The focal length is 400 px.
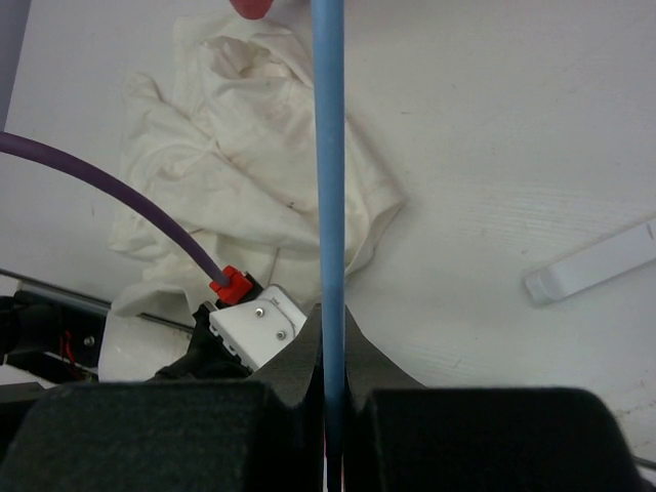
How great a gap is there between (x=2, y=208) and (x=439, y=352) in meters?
0.732

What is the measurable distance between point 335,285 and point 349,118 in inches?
15.50

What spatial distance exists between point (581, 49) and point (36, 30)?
0.821 meters

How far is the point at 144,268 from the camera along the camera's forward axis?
53.0 centimetres

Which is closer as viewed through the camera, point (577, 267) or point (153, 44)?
point (577, 267)

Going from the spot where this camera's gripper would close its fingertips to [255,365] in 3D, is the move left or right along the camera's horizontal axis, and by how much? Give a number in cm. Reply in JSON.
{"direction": "left", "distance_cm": 4.8}

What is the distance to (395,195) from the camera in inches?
15.92

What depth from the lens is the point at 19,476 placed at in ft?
0.098

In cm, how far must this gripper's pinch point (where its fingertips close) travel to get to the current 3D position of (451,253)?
26.0

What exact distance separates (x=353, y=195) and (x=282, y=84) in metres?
0.142

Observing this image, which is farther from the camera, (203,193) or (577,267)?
(203,193)

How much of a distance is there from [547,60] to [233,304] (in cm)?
35.3

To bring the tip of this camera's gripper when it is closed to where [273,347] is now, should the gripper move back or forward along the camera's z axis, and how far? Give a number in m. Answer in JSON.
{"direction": "forward", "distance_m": 0.097}

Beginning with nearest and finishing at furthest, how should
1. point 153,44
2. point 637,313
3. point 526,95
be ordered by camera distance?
1. point 637,313
2. point 526,95
3. point 153,44

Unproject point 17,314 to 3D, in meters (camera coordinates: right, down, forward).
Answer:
(-0.404, 0.079, 0.506)

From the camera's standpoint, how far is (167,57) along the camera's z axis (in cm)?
55.4

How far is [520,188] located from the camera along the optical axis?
36.6 cm

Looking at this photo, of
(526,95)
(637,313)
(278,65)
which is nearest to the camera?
(637,313)

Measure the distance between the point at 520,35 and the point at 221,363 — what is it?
0.394 m

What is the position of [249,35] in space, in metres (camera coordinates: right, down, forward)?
(-0.108, -0.270, 0.498)

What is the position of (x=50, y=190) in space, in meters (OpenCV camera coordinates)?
(-0.444, -0.097, 0.620)

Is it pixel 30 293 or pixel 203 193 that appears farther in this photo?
pixel 30 293

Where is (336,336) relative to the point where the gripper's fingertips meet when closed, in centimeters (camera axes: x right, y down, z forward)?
(0.2, 0.0, -6.6)

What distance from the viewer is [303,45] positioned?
1.536 ft

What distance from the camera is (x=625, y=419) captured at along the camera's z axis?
318 millimetres

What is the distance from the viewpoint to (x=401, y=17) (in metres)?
0.427

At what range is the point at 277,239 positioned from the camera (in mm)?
404
